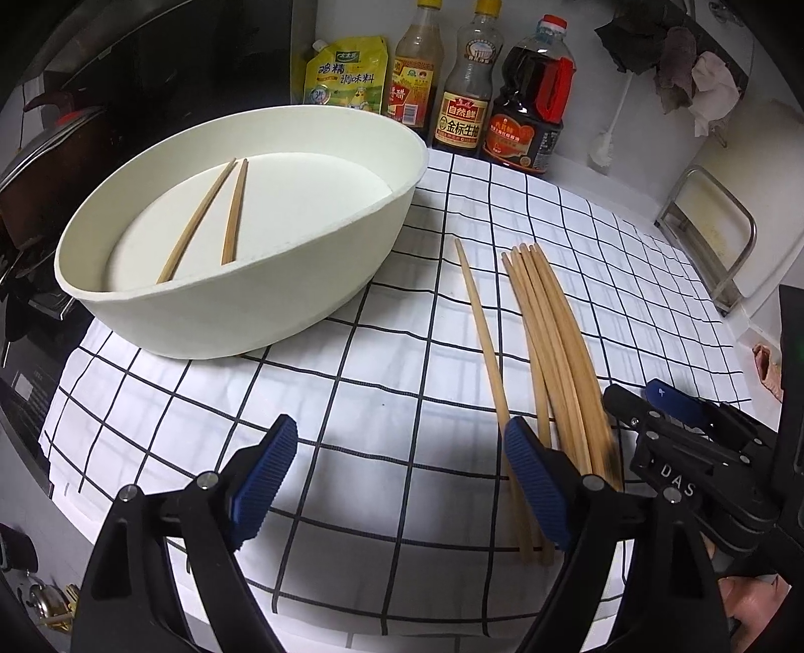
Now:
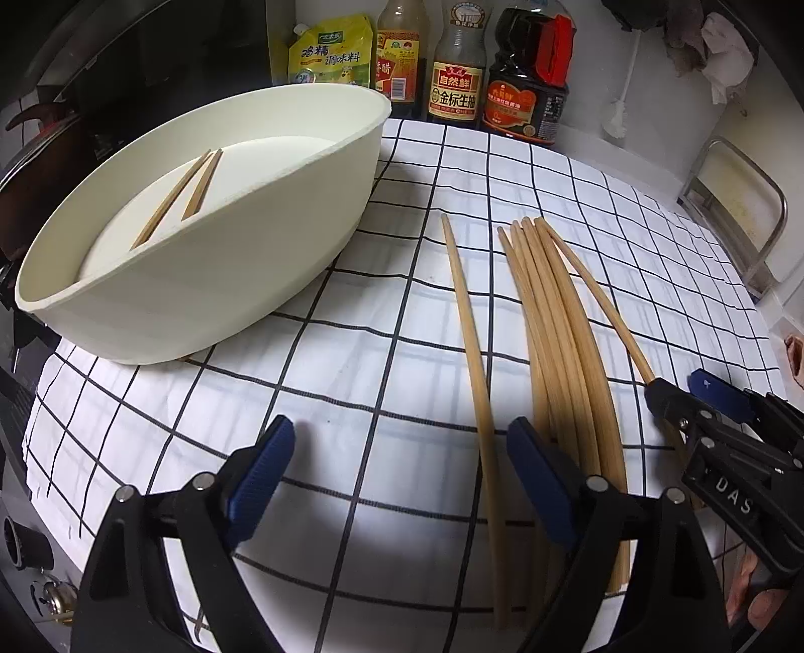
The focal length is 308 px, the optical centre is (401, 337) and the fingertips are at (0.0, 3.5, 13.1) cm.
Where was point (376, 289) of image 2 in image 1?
[410, 301]
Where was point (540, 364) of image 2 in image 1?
[539, 366]
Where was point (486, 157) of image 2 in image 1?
[487, 186]
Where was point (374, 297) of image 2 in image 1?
[409, 308]
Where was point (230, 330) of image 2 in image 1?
[287, 333]
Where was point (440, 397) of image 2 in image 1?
[466, 386]
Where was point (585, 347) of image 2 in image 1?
[573, 353]
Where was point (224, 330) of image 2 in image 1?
[282, 333]
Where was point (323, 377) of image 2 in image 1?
[375, 371]
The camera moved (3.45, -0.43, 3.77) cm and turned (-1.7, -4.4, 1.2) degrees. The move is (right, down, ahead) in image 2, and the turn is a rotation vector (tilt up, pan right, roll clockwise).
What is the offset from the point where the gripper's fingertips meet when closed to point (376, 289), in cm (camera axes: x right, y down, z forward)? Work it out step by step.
Same point in image 1: (410, 301)
Lens distortion: small
Corrected for the turn = (410, 301) rotated by (1.7, 4.4, -1.2) degrees = (433, 291)
Shift in x = 433 - 376 = 57 px
Pixels from centre = 433 - 401 = 32 px
Depth = (focal length * move right - pixels from centre * move ahead) / shift = (308 * 3.45 - 32 * 3.77) / 57 = (1062.6 - 120.64) / 57 = 941.96 / 57 = 16.5 cm
Right of the camera = (x - centre x) * depth / focal length = (376 - 401) * 16.5 / 308 = -1.3 cm
Down from the camera = (y - centre y) * depth / focal length = (289 - 337) * 16.5 / 308 = -2.6 cm
From the fingertips = (right, down, depth) - fingertips = (-1.3, -2.6, 16.5) - (0.0, 3.5, 13.1) = (-1.3, -6.1, 3.4) cm
Would closing now pinch that exact spot? no
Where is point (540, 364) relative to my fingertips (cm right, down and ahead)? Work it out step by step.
Same point in image 1: (539, 366)
Lens distortion: small
Corrected for the turn = (539, 366) rotated by (1.7, 4.4, -1.2) degrees = (569, 354)
Shift in x = 569 - 540 = 29 px
Pixels from centre = 569 - 401 = 168 px
Depth = (focal length * move right - pixels from centre * move ahead) / shift = (308 * 3.45 - 168 * 3.77) / 29 = (1062.6 - 633.36) / 29 = 429.24 / 29 = 14.8 cm
Right of the camera: about 7.2 cm
Down from the camera: about 1.4 cm
From the fingertips = (right, down, depth) - fingertips = (7.2, 1.4, 14.8) - (0.0, 3.5, 13.1) = (7.2, -2.1, 1.7) cm
Would closing now pinch that exact spot? no
